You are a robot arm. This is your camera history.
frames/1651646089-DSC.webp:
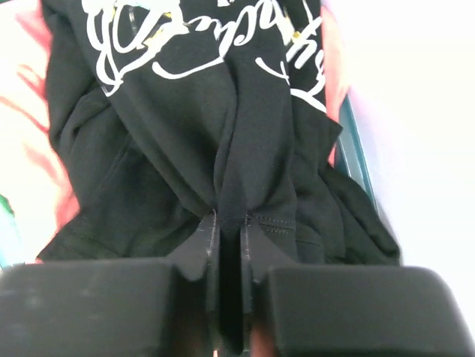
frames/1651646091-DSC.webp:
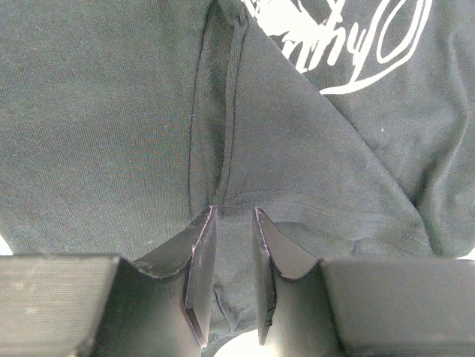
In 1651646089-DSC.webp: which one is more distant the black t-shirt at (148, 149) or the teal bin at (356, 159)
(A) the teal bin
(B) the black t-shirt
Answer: A
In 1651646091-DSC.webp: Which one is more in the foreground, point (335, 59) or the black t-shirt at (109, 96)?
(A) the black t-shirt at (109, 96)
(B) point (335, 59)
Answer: A
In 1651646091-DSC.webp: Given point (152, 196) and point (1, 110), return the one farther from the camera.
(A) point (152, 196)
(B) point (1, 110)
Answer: A
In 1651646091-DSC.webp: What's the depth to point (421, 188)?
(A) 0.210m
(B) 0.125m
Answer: A
